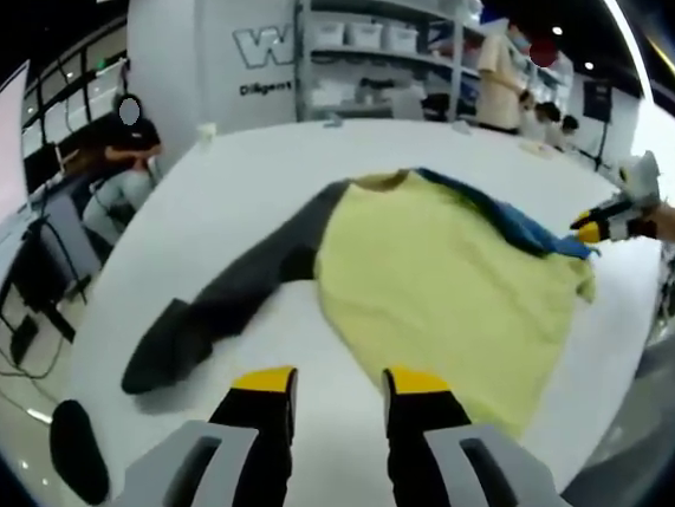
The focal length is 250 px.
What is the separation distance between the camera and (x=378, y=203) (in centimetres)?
35.3

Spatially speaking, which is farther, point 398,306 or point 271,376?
point 398,306

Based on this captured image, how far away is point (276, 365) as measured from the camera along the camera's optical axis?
0.582 ft

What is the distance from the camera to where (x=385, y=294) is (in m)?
0.23

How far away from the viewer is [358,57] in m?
2.10

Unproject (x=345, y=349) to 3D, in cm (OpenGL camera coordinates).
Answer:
(0.6, -7.5, -19.0)

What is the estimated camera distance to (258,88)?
2040 mm

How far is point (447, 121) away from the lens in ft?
7.13

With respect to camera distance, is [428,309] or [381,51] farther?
[381,51]

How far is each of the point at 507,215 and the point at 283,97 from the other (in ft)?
8.38

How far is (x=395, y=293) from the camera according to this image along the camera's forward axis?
0.748 ft

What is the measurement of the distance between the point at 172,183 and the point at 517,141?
158.3 centimetres

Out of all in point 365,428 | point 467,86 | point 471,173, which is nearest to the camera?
point 365,428

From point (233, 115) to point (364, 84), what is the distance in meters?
1.43

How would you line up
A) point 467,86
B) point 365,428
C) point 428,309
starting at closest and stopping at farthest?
point 365,428 < point 428,309 < point 467,86

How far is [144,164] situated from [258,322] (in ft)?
5.87

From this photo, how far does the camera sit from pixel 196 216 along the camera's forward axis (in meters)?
0.35

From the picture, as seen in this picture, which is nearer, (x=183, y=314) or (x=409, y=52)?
(x=183, y=314)

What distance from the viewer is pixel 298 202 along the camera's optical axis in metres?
0.37

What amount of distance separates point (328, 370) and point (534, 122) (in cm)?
248.0

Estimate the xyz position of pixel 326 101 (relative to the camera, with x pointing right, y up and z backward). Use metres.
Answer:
(-0.090, 1.277, -1.840)

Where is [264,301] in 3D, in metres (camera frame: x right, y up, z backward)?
(-0.069, -0.045, -0.227)

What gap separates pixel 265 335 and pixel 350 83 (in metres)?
2.82
